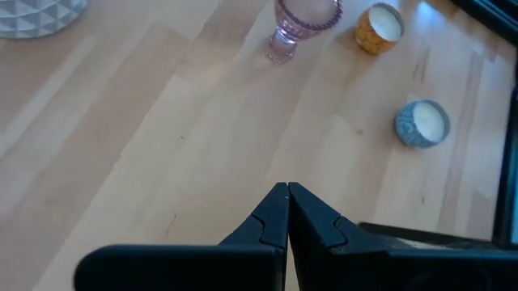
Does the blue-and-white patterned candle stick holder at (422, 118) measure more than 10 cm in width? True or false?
False.

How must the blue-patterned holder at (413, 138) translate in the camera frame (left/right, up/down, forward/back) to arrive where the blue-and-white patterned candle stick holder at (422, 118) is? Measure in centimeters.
right 1.1 / up 2.5 / back 0.1

